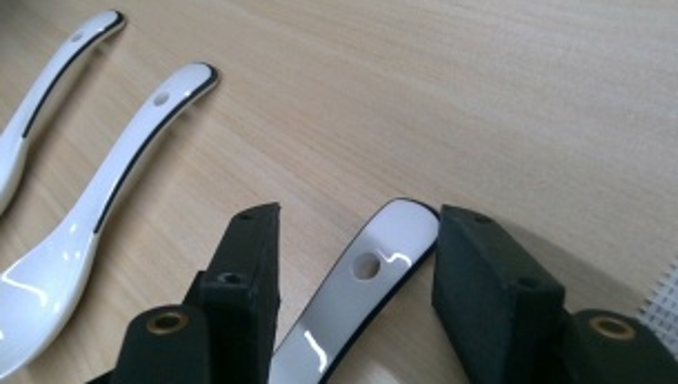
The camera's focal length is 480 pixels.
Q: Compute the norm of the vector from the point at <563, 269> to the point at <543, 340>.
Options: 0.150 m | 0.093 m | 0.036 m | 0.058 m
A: 0.036 m
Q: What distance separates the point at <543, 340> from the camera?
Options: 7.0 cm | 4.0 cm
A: 7.0 cm
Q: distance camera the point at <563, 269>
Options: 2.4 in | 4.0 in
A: 4.0 in
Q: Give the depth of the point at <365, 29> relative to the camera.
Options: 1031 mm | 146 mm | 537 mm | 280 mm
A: 146 mm
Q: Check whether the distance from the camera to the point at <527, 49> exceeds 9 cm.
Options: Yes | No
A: Yes
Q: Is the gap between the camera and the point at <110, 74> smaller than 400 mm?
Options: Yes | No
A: Yes
